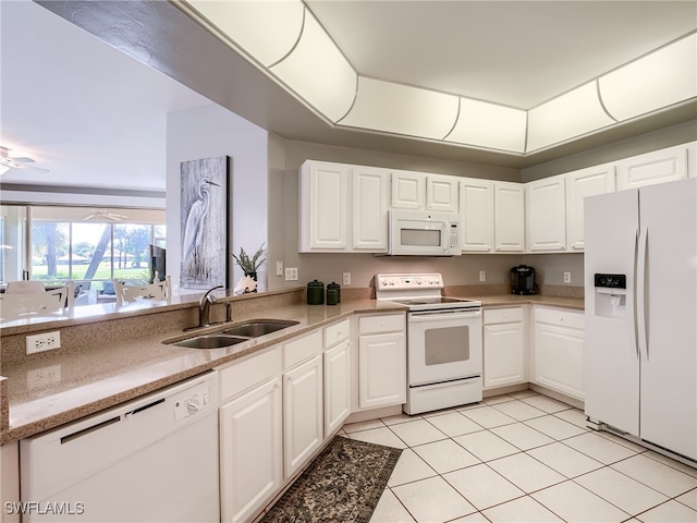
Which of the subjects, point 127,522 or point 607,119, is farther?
point 607,119

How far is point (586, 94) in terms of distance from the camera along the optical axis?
297 centimetres

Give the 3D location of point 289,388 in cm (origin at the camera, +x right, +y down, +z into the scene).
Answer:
(-32, 69, 193)

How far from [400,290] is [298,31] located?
2.34 meters

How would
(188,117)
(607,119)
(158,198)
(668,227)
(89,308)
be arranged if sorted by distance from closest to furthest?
1. (89,308)
2. (668,227)
3. (607,119)
4. (188,117)
5. (158,198)

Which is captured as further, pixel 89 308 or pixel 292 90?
pixel 292 90

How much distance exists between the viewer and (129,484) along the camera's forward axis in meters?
1.07

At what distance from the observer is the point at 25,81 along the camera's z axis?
298 centimetres

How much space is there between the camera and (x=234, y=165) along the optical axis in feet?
10.5

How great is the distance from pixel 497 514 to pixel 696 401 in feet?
4.65

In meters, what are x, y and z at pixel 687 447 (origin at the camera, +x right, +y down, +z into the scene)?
(2.04, 1.12, 2.13)

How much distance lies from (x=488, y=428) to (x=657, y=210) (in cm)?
191

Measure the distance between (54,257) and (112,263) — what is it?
988 millimetres

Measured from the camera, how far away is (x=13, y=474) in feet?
2.75

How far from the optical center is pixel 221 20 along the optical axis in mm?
1679

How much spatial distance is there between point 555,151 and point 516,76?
43.3 inches

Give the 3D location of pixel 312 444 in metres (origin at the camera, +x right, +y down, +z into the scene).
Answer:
(-0.22, 1.11, 2.15)

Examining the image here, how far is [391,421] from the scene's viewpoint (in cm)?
288

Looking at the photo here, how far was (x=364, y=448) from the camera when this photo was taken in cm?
244

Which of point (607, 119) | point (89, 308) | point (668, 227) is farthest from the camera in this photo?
point (607, 119)

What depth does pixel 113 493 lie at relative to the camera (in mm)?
1028

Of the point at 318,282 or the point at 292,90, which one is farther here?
the point at 318,282

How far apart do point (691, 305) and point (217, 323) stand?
290 centimetres
